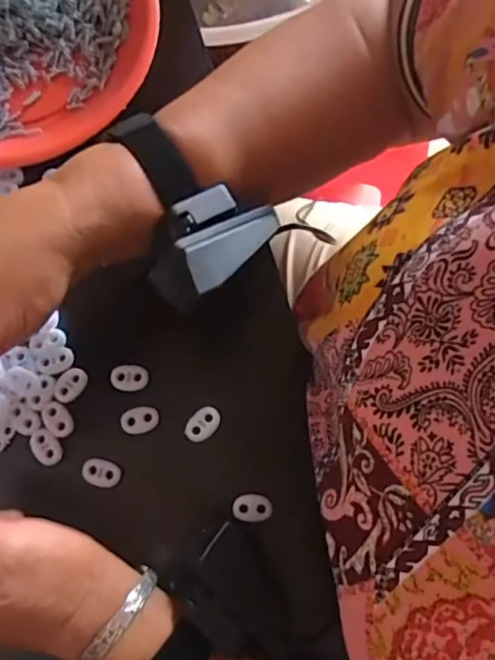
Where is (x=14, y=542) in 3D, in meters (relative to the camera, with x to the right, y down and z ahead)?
(-0.099, 0.091, 0.235)

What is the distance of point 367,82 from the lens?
30.5cm

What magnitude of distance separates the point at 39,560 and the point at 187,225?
16.2 centimetres

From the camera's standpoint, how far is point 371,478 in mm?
228

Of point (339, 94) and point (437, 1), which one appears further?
point (339, 94)

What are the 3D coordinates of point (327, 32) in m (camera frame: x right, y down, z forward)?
(0.039, -0.145, 0.293)

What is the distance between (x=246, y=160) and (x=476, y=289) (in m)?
0.141

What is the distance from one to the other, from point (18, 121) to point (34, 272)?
18.7 cm

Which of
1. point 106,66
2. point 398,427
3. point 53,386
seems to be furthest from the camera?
point 106,66

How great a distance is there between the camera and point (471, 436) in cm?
19.4

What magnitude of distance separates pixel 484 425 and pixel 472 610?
0.061 metres

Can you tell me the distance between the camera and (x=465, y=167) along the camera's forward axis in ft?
0.715

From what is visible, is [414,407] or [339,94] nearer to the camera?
[414,407]

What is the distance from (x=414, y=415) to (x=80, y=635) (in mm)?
175

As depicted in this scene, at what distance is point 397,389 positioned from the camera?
0.721 ft

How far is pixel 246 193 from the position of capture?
30.4cm

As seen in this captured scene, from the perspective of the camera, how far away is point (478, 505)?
189 millimetres

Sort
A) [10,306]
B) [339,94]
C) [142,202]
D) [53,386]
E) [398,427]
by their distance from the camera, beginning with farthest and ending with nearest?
[53,386], [339,94], [142,202], [10,306], [398,427]

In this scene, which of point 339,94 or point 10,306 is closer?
point 10,306

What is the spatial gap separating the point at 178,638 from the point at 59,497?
12.1cm

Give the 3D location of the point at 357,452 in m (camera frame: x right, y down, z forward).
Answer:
(0.046, 0.052, 0.237)

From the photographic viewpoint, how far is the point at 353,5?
0.298 metres

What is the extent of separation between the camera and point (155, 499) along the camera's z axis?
34.9 centimetres
